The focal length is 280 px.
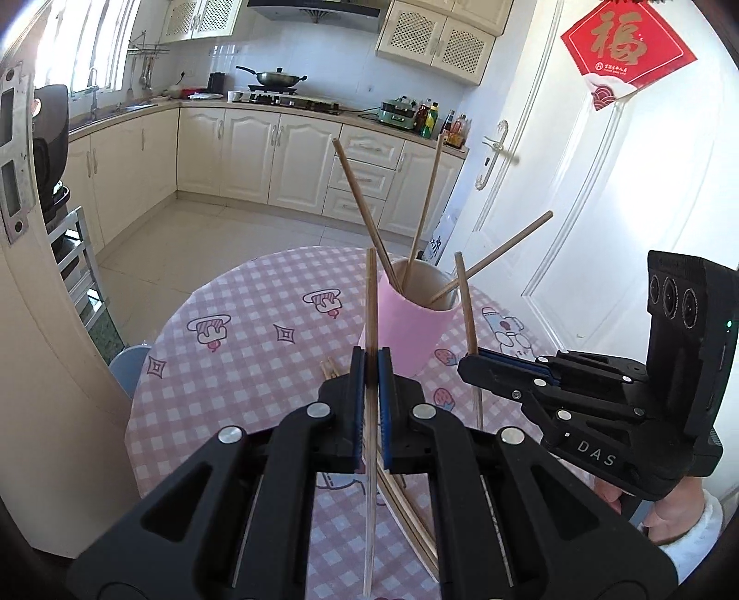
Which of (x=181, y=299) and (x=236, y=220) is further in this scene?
(x=236, y=220)

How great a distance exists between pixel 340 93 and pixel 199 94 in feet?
3.65

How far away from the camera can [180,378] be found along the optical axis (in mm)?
223

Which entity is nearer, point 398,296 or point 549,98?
point 398,296

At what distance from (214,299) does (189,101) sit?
1996mm

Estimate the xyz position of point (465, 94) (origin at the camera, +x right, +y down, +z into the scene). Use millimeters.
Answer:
(717, -1457, 1755)

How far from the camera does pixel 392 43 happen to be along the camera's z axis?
138.8 centimetres

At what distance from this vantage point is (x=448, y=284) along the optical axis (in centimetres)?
28.4

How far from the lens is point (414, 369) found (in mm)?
299

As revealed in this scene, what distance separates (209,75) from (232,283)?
8.077 ft

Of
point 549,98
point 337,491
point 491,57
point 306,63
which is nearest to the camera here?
point 337,491

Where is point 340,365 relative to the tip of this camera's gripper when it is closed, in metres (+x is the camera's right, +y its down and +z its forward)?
(-0.034, 0.053, 0.168)

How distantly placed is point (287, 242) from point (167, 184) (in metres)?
1.08

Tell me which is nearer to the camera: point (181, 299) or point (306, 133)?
point (181, 299)

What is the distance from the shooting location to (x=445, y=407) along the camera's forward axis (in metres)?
0.29

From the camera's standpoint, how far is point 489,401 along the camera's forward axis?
0.30m

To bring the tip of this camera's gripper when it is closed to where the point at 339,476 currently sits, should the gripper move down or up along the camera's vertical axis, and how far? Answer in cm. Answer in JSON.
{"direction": "down", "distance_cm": 12.9}

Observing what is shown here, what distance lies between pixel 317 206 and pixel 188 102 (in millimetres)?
1268

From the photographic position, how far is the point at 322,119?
1523mm

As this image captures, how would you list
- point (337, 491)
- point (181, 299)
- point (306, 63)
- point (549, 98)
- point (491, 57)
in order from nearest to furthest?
point (337, 491) → point (549, 98) → point (181, 299) → point (491, 57) → point (306, 63)

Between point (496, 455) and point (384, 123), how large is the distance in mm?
1997

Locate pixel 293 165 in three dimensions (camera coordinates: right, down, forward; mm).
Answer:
(-511, -777, 1710)

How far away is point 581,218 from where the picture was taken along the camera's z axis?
473 millimetres

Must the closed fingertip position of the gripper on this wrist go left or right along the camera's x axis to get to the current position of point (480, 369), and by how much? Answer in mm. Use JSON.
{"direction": "right", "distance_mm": 61}

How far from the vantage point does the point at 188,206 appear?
5.674 feet

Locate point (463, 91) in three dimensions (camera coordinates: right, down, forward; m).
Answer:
(0.712, -1.510, 1.779)

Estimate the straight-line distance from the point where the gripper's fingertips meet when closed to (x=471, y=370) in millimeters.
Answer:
62
